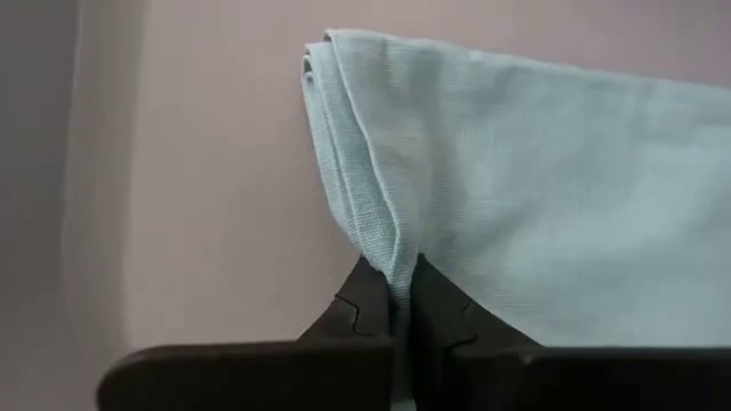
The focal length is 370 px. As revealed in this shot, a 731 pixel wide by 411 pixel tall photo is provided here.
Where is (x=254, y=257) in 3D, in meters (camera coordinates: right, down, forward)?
(-0.037, 0.016, 0.121)

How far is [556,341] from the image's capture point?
130mm

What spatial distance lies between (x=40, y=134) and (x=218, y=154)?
0.053 meters

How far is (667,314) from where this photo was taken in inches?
5.47

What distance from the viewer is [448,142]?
5.00 inches

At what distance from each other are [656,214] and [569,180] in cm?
3.9

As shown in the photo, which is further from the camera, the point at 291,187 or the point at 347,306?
the point at 291,187

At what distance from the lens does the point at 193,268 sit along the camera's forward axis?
0.116 metres

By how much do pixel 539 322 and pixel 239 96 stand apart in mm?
128

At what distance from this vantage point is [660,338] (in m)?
0.138

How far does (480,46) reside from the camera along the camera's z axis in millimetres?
136

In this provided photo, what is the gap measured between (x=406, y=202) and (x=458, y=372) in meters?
0.061

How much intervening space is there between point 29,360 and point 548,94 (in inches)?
7.61

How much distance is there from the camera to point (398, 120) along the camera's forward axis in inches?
4.72

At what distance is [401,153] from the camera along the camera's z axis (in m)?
0.117

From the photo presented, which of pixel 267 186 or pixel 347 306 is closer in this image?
pixel 347 306

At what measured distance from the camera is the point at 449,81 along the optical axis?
128 millimetres

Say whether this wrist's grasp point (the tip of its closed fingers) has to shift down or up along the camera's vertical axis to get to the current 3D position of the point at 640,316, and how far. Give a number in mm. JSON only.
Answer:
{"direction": "down", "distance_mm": 21}

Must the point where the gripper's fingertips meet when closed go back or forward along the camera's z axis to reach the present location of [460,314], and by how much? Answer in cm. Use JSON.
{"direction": "back", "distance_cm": 4.1}

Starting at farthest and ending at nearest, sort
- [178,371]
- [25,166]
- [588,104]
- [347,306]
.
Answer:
1. [588,104]
2. [25,166]
3. [347,306]
4. [178,371]

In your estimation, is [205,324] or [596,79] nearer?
[205,324]

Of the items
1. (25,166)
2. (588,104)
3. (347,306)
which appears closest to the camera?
(347,306)

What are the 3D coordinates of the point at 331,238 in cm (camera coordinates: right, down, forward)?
(-1.2, 1.0, 12.6)

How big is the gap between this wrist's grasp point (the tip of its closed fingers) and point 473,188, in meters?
0.040

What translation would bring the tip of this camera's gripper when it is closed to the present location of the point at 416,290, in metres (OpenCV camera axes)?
(0.000, -0.001, -0.029)

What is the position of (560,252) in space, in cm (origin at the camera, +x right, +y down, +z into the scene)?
(6.8, 1.6, 13.0)

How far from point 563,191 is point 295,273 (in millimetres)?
101
